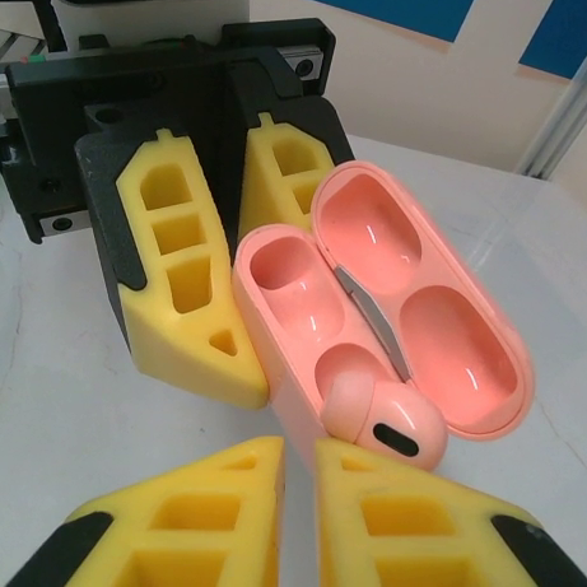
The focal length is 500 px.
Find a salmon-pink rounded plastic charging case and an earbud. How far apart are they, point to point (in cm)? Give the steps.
Salmon-pink rounded plastic charging case: pixel (461, 352), depth ≈ 9.2 cm
Earbud: pixel (387, 418), depth ≈ 8.5 cm
Gap across the image ≈ 1.8 cm
Depth gap = 9.2 − 8.5 = 0.7 cm
Total distance = √(gap across the image² + depth gap²) = √(1.8² + 0.7²) = 1.9 cm
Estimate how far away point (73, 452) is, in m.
0.240
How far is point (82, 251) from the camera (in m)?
0.345
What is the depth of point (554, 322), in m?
0.456
